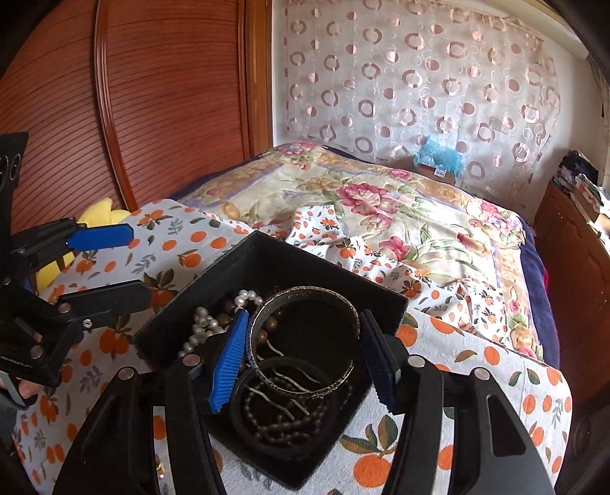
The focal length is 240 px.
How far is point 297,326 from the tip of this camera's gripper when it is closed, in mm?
49

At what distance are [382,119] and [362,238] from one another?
1366mm

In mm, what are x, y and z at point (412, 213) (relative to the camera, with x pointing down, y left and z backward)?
(-170, -424, -839)

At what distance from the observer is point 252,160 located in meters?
1.125

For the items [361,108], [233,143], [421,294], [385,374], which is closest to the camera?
[385,374]

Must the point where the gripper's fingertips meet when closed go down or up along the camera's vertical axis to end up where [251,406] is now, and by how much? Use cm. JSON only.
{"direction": "down", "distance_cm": 6.5}

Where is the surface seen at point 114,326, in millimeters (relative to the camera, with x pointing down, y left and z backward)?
(71, 191, -172)

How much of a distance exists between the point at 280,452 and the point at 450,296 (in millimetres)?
524

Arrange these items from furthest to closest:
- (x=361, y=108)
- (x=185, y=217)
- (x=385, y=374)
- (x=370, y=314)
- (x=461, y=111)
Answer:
(x=361, y=108), (x=461, y=111), (x=185, y=217), (x=370, y=314), (x=385, y=374)

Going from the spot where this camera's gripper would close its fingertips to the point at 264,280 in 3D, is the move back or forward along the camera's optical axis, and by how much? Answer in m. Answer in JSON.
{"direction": "forward", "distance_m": 0.065}

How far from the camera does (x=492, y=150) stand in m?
1.180

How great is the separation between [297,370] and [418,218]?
83.2 cm

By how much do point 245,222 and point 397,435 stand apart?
2.363 ft

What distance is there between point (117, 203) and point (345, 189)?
93.5 cm

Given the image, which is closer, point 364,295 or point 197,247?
point 364,295

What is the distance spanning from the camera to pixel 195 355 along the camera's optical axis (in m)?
0.077

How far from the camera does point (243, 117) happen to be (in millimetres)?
1030

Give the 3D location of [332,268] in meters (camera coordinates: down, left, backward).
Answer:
(0.008, -0.019, -0.156)

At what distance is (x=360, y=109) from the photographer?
1.554 metres

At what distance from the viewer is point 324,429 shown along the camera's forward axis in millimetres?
115

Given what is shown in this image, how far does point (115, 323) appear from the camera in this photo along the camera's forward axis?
0.176 m

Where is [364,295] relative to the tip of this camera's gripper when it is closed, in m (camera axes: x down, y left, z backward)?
(-0.011, -0.038, -0.019)

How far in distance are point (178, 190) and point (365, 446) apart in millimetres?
1054

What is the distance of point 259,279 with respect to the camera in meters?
0.195

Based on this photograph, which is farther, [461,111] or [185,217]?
[461,111]

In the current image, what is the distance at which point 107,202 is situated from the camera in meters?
0.474

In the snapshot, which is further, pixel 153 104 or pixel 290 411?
pixel 153 104
